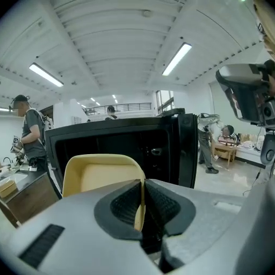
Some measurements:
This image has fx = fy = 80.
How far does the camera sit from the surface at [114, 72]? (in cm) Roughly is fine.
about 211 centimetres

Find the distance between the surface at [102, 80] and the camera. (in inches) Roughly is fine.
about 97 inches

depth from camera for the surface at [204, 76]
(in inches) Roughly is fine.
about 78 inches

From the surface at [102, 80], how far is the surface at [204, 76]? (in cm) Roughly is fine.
about 376 centimetres

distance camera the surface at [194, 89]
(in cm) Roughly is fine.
about 268 centimetres

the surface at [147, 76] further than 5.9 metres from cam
no

